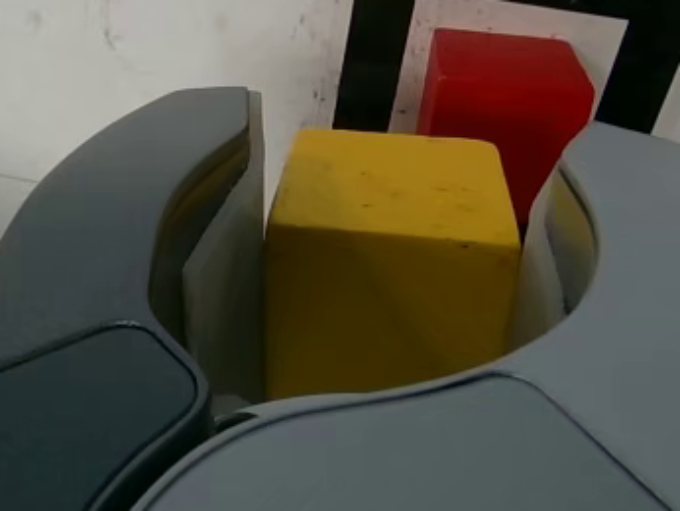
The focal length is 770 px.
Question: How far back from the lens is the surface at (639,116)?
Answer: approx. 248 mm

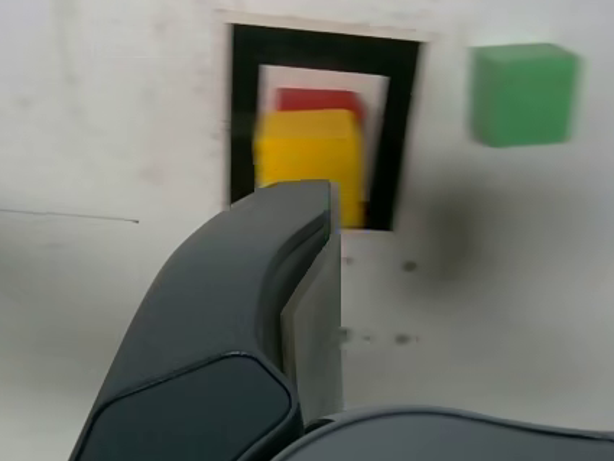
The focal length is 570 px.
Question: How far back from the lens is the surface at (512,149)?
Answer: approx. 305 mm

